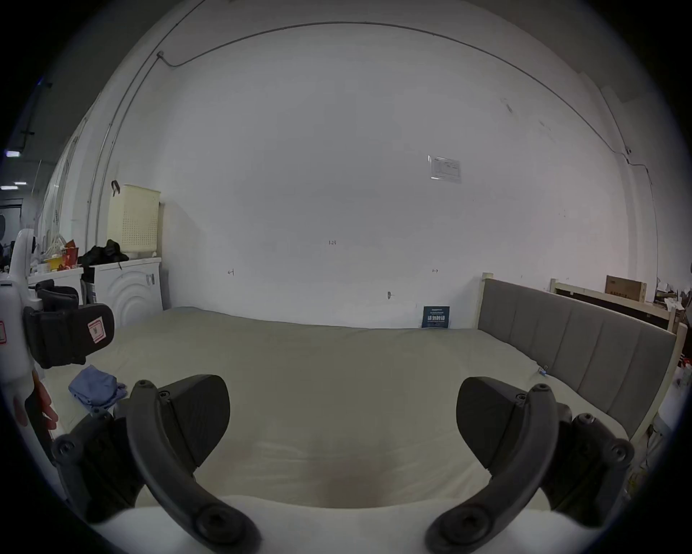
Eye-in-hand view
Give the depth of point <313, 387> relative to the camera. 22.2 in
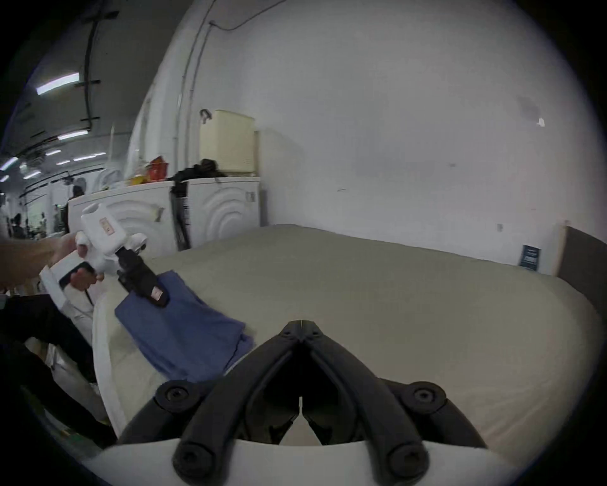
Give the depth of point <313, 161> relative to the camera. 44.0 in
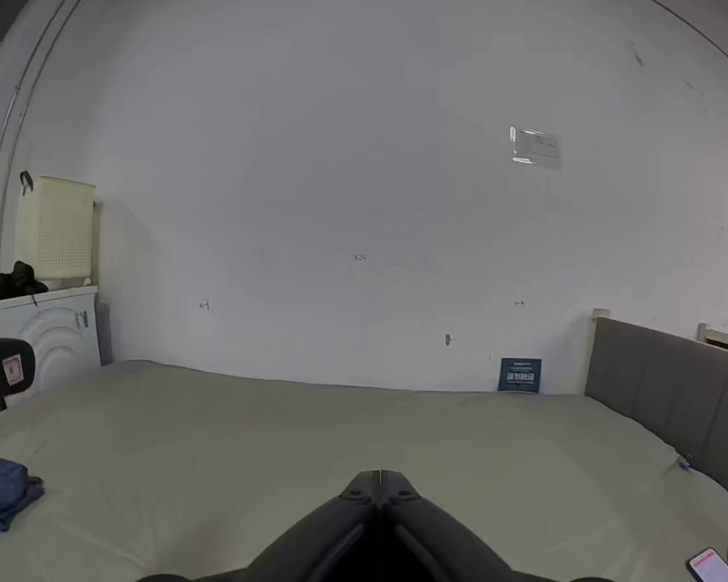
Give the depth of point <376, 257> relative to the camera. 44.8 in
